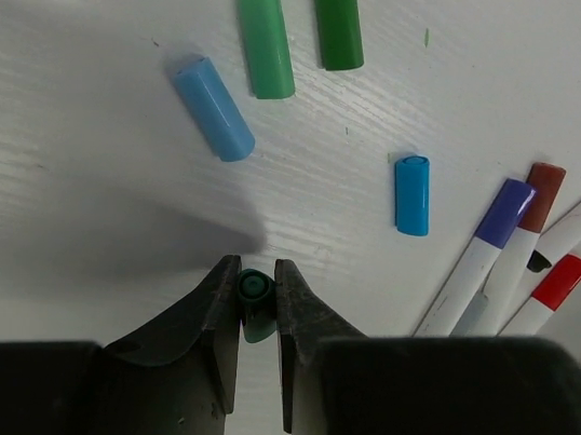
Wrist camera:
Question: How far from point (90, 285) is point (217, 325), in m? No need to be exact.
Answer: 0.07 m

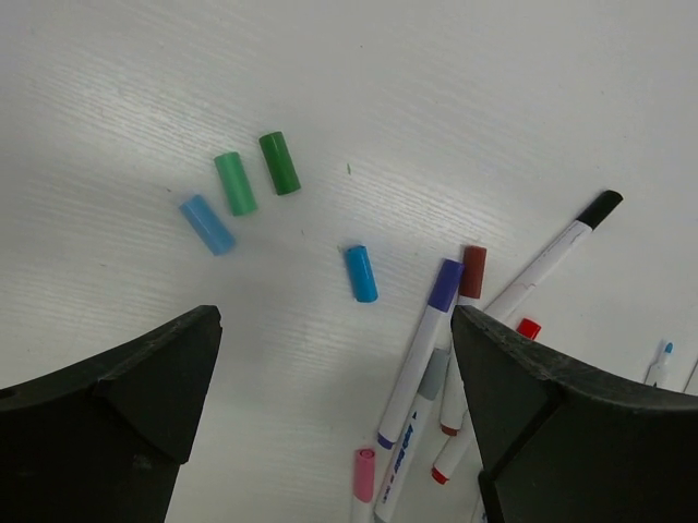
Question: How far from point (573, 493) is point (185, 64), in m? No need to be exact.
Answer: 0.22 m

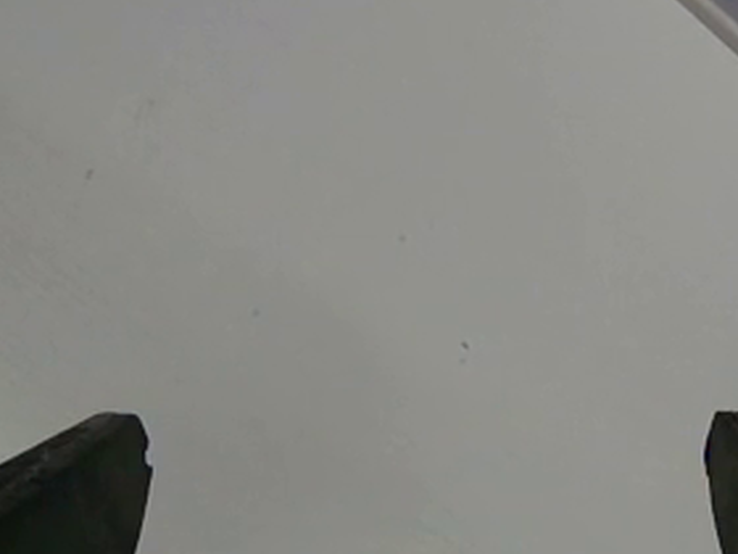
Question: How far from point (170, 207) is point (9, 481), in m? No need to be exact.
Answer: 0.31 m

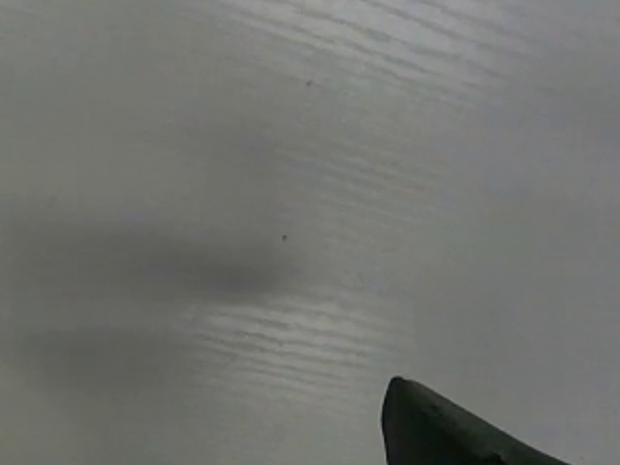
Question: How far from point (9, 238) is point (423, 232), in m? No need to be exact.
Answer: 0.10 m

